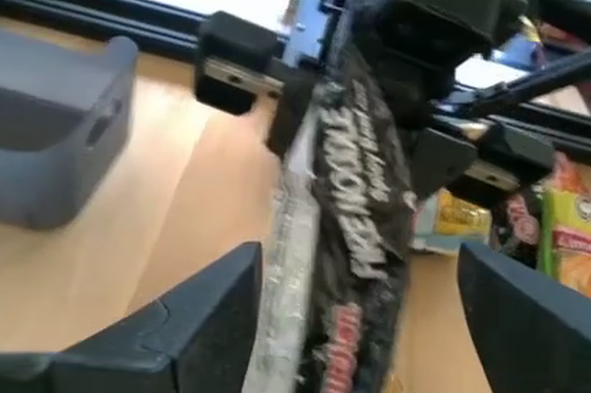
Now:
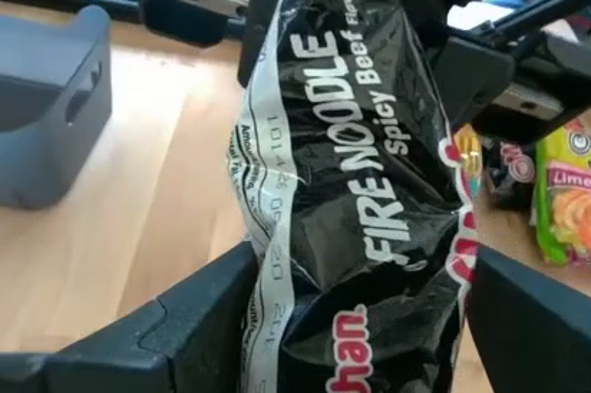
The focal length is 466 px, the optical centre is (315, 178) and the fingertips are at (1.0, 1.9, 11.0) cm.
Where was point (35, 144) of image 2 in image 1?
[53, 165]
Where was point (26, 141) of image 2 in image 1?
[45, 162]
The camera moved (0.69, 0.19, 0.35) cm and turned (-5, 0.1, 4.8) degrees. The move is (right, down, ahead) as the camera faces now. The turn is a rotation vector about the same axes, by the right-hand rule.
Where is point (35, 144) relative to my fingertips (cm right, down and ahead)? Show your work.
Same point in image 1: (53, 165)
Lens distortion: small, but the shift is too small to rely on once the turn is undone
Depth by eye ≈ 27.0 cm
Right of the camera ≈ -16.4 cm
Down from the camera ≈ -2.0 cm
From the fingertips = (right, down, depth) - fingertips = (-16.4, -2.0, 27.0) - (1.0, 1.9, 11.0) = (-17.4, -3.9, 16.0) cm
Between the fingers? no
